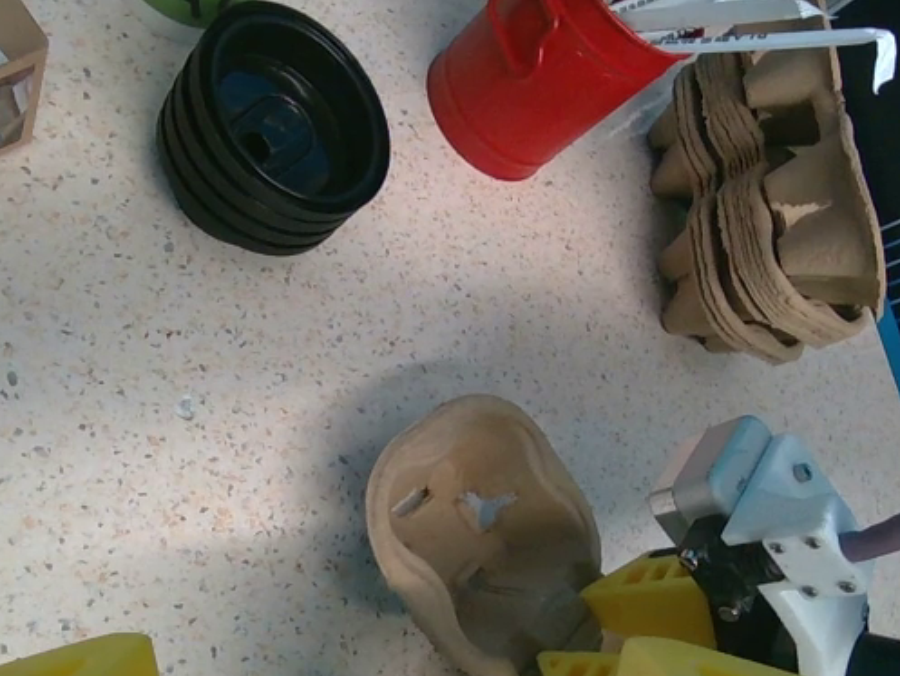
Q: If the robot must leave behind whichever item appears nearer the bottom of the photo, which of the red cup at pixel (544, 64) or the brown pulp cup carrier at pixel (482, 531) does it take?
A: the red cup
Q: To push the brown pulp cup carrier toward the gripper, which side of it should your hand go on, left or right, as seen from the camera?
A: right
Q: If a banner gradually covered the image from the top down, which of the brown pulp cup carrier or the red cup would be hidden first?
A: the red cup
